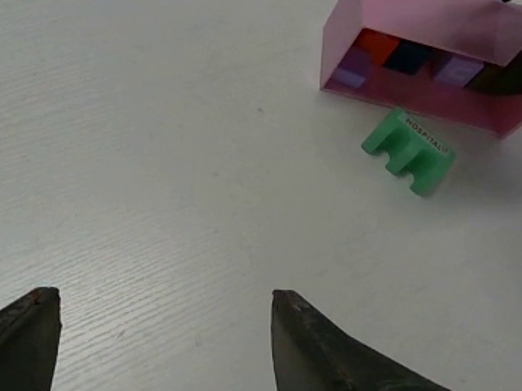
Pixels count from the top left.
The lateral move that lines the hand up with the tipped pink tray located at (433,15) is 18.6 cm right.
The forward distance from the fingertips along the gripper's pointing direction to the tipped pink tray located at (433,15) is 31.2 cm.
